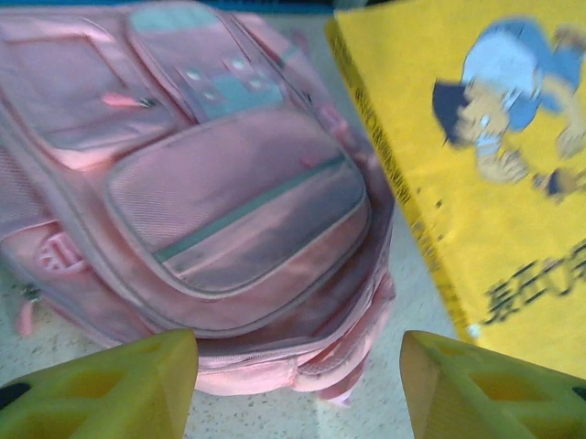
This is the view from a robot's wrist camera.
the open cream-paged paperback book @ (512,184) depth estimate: No open cream-paged paperback book in view.
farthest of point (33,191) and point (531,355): Point (33,191).
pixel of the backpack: (238,202)
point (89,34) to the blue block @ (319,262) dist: Not found.
